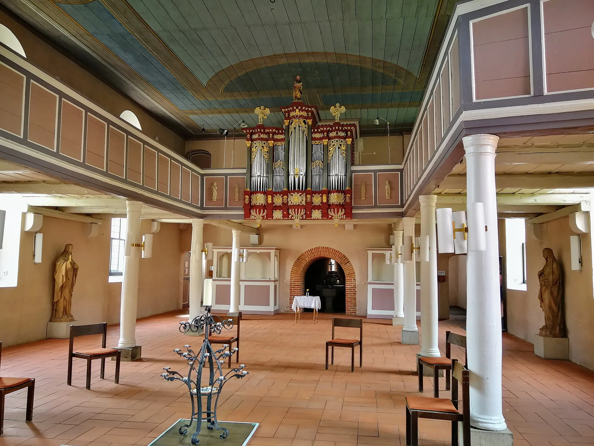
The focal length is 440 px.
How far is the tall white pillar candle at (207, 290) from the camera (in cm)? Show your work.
Edge pixels: (208, 278), (207, 306)
Actual size ≈ 31.4 cm
Size in pixels = √((208 − 207)² + (306 − 278)²) = 28 px
Depth = focal length × actual size / size in pixels = 440 × 31.4 / 28 = 493.4 cm
